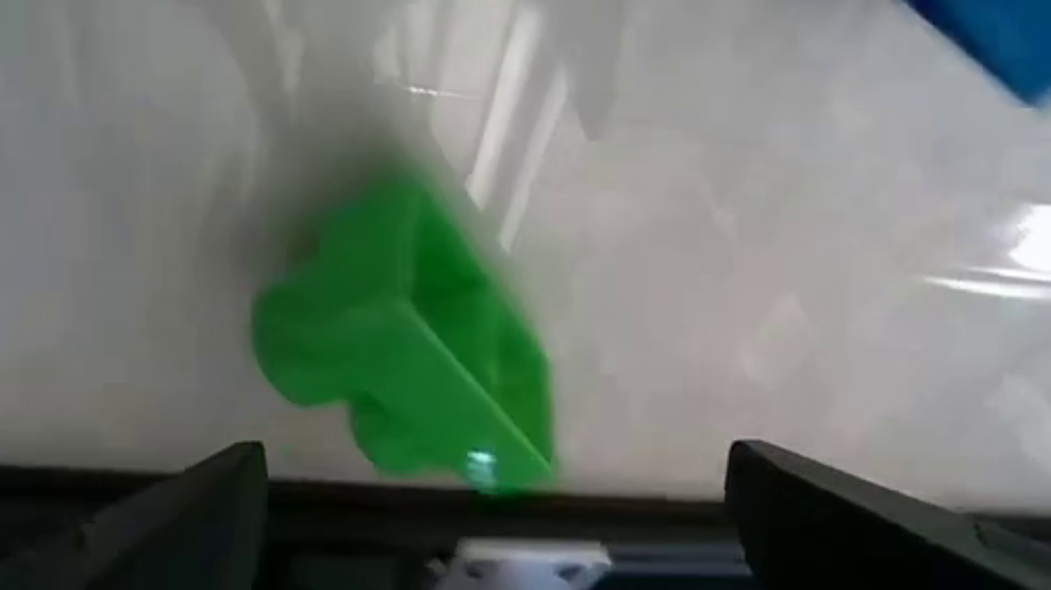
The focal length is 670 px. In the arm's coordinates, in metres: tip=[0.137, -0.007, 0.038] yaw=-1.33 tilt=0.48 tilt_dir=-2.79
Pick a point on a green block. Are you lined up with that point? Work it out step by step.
Green block: pixel (410, 362)
Spot straight below the gripper: (486, 414)
Gap right in the picture: about -0.014 m
Gap up in the picture: about 0.012 m
Picture right, in the arm's axes = (cos(yaw), sin(yaw)) = (cos(-1.33), sin(-1.33)) = (0.238, -0.971)
Picture up, in the arm's axes = (-sin(yaw), cos(yaw)) = (0.971, 0.238)
Move = gap right * picture right + gap up * picture up = -0.014 * (0.238, -0.971) + 0.012 * (0.971, 0.238) = (0.008, 0.016) m
Goal = tip + move = (0.137, -0.007) + (0.008, 0.016) = (0.145, 0.009) m
Distance to move = sqrt(0.008^2 + 0.016^2) = 0.018 m
Lined up (within 0.02 m)? 0.018 < 0.02, so yes
